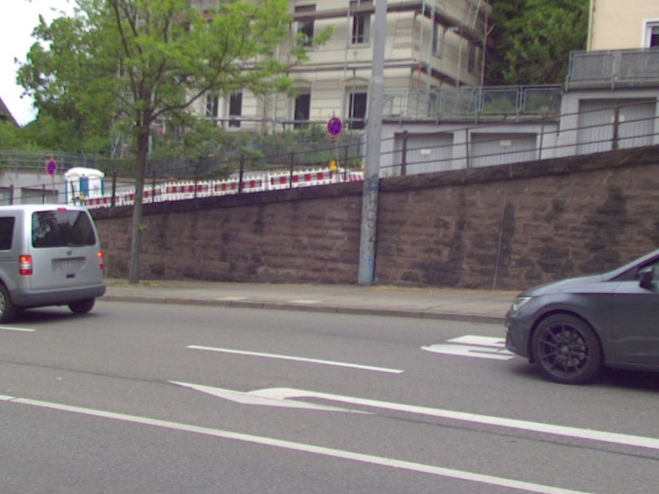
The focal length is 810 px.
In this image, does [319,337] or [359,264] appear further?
[359,264]

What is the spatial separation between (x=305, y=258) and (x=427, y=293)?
11.4ft

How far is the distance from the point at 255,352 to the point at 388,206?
849 centimetres

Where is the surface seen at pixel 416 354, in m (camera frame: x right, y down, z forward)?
(0.99, 1.18, 9.21)

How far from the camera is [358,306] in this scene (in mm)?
13448

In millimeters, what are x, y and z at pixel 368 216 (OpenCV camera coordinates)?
(814, -640, 17390)

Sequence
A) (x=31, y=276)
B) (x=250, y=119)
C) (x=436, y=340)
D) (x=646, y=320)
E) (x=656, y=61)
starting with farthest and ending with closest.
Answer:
1. (x=250, y=119)
2. (x=656, y=61)
3. (x=31, y=276)
4. (x=436, y=340)
5. (x=646, y=320)

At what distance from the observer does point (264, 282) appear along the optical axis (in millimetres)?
18925

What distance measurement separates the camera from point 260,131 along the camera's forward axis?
109 feet

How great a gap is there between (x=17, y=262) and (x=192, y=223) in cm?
847

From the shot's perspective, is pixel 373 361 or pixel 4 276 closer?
pixel 373 361

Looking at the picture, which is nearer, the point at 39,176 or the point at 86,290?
the point at 86,290

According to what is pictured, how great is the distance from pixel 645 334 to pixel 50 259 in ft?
27.9

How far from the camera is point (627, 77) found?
23.6 meters

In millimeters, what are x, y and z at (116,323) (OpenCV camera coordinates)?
(-3324, 1156, 12483)

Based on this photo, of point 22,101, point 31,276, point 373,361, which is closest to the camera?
point 373,361

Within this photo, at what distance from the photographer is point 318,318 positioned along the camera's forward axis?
1267cm

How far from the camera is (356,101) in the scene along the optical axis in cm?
3631

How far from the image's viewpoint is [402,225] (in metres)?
17.3

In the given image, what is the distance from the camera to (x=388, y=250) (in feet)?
57.1

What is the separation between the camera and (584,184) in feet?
50.4

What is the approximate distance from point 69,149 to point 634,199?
35073 millimetres

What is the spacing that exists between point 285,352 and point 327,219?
9.02m
